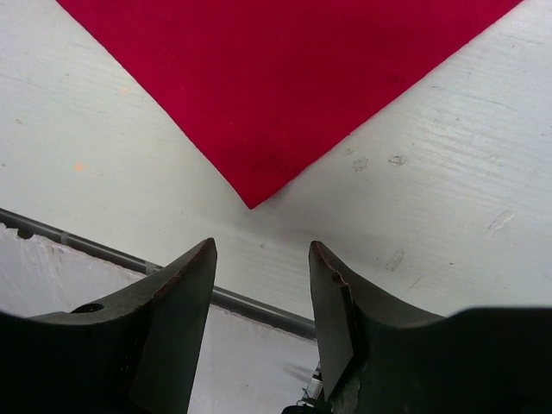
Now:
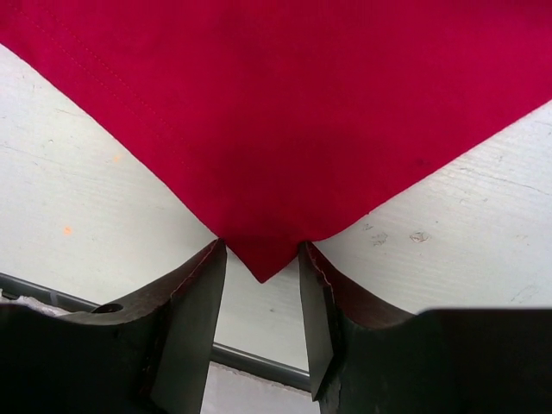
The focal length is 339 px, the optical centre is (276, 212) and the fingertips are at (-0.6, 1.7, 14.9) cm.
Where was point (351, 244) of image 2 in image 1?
[335, 171]
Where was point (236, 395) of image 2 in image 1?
[228, 340]
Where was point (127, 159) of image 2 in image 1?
[134, 89]
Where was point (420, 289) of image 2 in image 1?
[401, 218]
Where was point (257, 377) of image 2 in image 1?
[248, 318]
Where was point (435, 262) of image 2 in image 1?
[415, 188]
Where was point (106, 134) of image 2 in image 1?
[117, 65]
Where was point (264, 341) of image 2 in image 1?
[254, 280]
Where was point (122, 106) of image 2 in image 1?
[131, 37]
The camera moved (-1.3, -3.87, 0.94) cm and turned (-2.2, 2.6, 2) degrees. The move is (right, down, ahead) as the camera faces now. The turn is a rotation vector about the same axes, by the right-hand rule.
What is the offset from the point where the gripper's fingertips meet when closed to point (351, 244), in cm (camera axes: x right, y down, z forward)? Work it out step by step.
Match in image 1: (335, 171)
Lens distortion: small
Corrected for the turn = (335, 171) rotated by (2.2, -2.6, -2) degrees = (318, 156)
Shift in y = 156 - 244 = -88 px
Pixels from centre = 156 - 212 = -56 px
Depth = (focal length * move down - pixels from centre * move ahead) / shift = (339 * (-3.87) - (-56) * 0.94) / (-88) = (-1311.93 - (-52.64)) / (-88) = -1259.29 / (-88) = 14.3 cm
Right of the camera = (x - centre x) * depth / focal length = (351 - 276) * 14.3 / 339 = 3.2 cm
Down from the camera = (y - centre y) * depth / focal length = (244 - 212) * 14.3 / 339 = 1.3 cm
Offset = (right, down, depth) - fingertips = (3.2, 1.3, 14.3) - (-0.6, 1.7, 14.9) = (3.8, -0.4, -0.6) cm
Would closing now pinch that exact spot? maybe
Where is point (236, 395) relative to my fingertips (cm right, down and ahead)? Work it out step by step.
Match in image 1: (228, 340)
Lens distortion: small
Corrected for the turn = (228, 340) rotated by (2.2, -2.6, -2) degrees = (217, 328)
Shift in y = 328 - 395 = -67 px
Pixels from centre = 328 - 212 = 116 px
Depth = (focal length * move down - pixels from centre * move ahead) / shift = (339 * (-3.87) - 116 * 0.94) / (-67) = (-1311.93 - 109.04) / (-67) = -1420.97 / (-67) = 21.2 cm
Right of the camera ~ -2.5 cm
Down from the camera ~ 11.6 cm
Offset = (right, down, depth) - fingertips = (-2.5, 11.6, 21.2) - (-0.6, 1.7, 14.9) = (-1.9, 9.9, 6.3) cm
Would closing now pinch that exact spot? no
